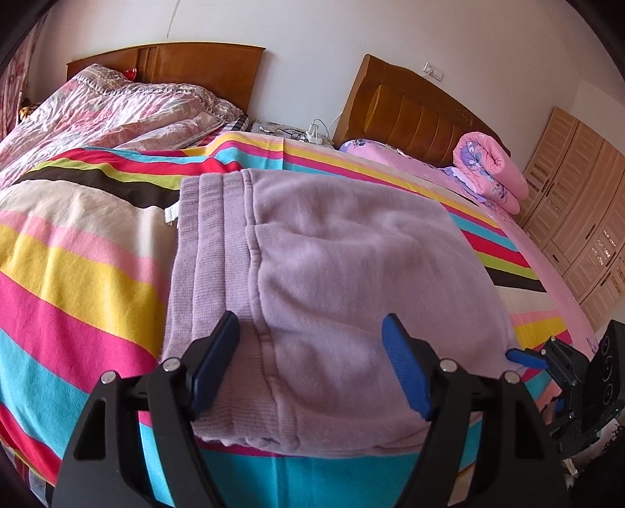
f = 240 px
**Locate a rolled pink quilt and estimate the distance from the camera (mm).**
<488, 167>, 1207 mm

